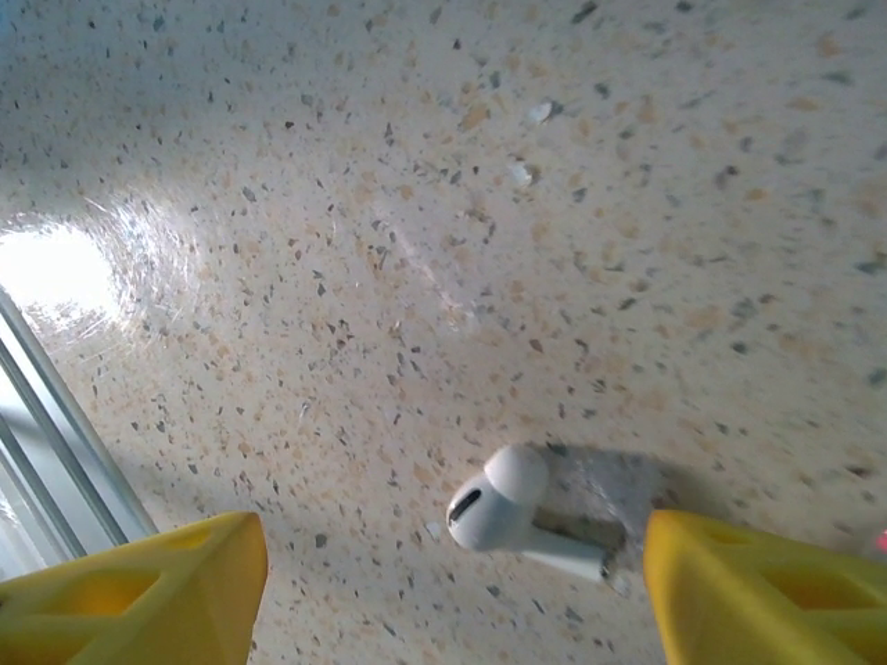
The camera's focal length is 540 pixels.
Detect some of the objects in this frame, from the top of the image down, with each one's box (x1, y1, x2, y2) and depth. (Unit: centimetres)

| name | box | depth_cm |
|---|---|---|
| silver metal frame | [0, 288, 157, 565] | 19.8 |
| white wireless earbud | [446, 445, 608, 582] | 10.3 |

